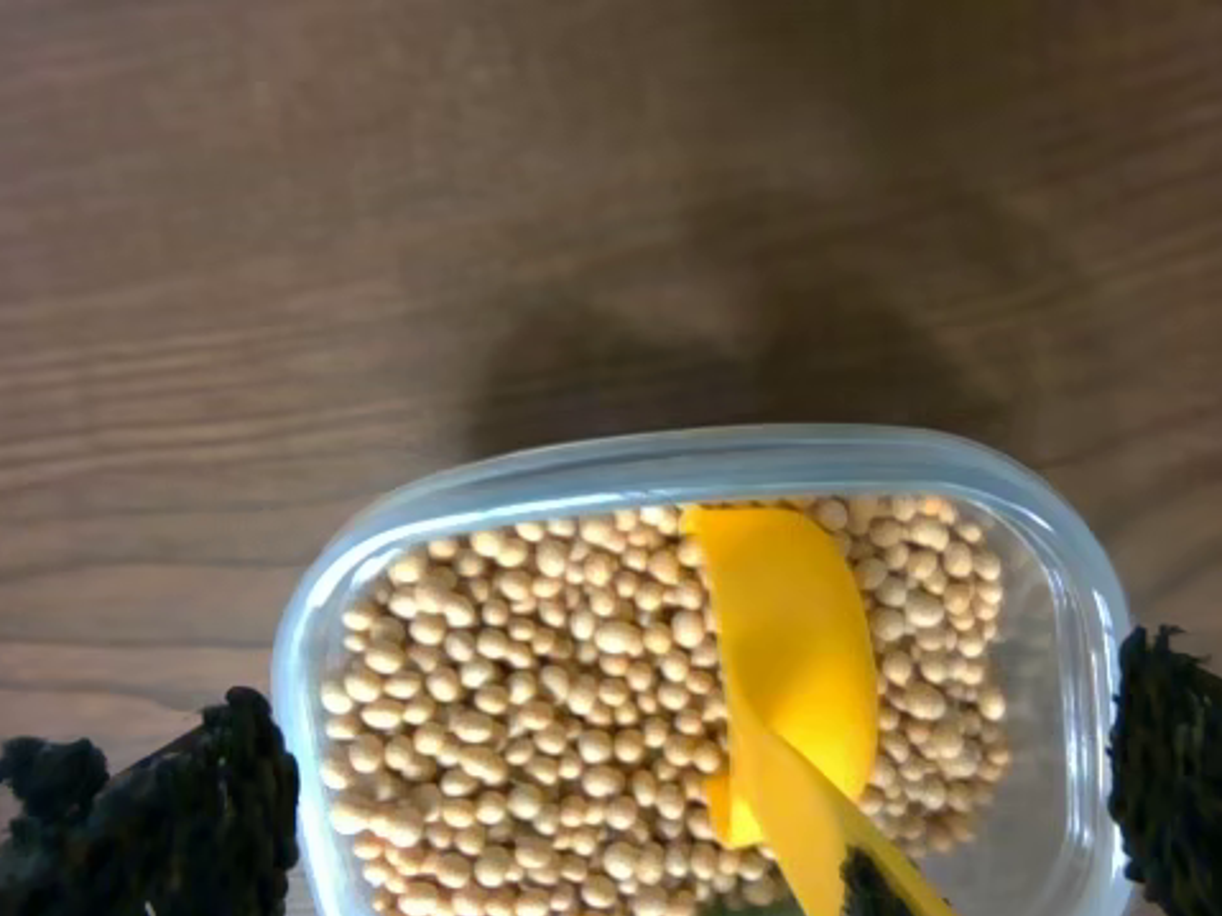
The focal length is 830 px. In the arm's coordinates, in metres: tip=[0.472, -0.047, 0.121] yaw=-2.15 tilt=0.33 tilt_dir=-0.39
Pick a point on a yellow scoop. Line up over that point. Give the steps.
Yellow scoop: at (792, 626)
Where the gripper would land: (698, 590)
Error right in the picture: about 0.018 m
Error up in the picture: about -0.004 m
Picture right, in the arm's axes = (cos(yaw), sin(yaw)) = (cos(-2.15), sin(-2.15)) = (-0.547, -0.837)
Picture up, in the arm's axes = (-sin(yaw), cos(yaw)) = (0.837, -0.547)
Move = error right * picture right + error up * picture up = 0.018 * (-0.547, -0.837) + (-0.004) * (0.837, -0.547) = (-0.013, -0.013) m
New position = tip + move = (0.472, -0.047) + (-0.013, -0.013) = (0.459, -0.060) m
Distance to move = sqrt((-0.013)^2 + (-0.013)^2) = 0.018 m
Lined up before moving (within 0.02 m)? 0.018 < 0.02, so yes
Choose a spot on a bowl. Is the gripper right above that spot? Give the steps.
Bowl: at (1042, 863)
Where the gripper would land: (698, 590)
Error right in the picture: about 0.070 m
Error up in the picture: about -0.054 m
Picture right, in the arm's axes = (cos(yaw), sin(yaw)) = (cos(-2.15), sin(-2.15)) = (-0.547, -0.837)
Picture up, in the arm's axes = (-sin(yaw), cos(yaw)) = (0.837, -0.547)
Move = error right * picture right + error up * picture up = 0.070 * (-0.547, -0.837) + (-0.054) * (0.837, -0.547) = (-0.083, -0.029) m
New position = tip + move = (0.472, -0.047) + (-0.083, -0.029) = (0.389, -0.076) m
Distance to move = sqrt((-0.083)^2 + (-0.029)^2) = 0.088 m
Lined up (within 0.02 m)? 0.088 >= 0.02, so no
